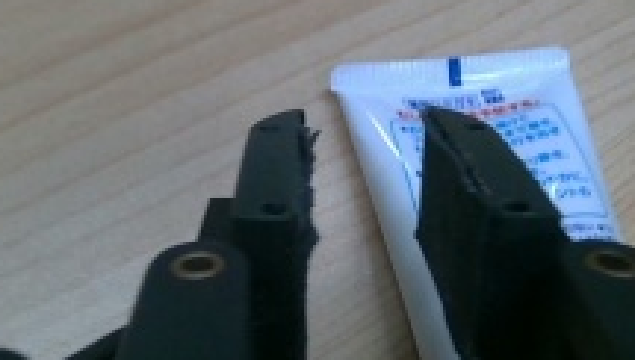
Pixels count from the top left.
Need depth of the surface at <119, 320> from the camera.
Close to 13.7 centimeters.
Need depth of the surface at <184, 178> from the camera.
Close to 14.9 centimeters.
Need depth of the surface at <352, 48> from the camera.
Close to 16.6 centimeters.
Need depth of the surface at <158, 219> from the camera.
Close to 14.5 centimeters.
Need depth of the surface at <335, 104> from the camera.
Close to 16.0 centimeters.
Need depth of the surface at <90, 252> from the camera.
Close to 14.1 centimeters.
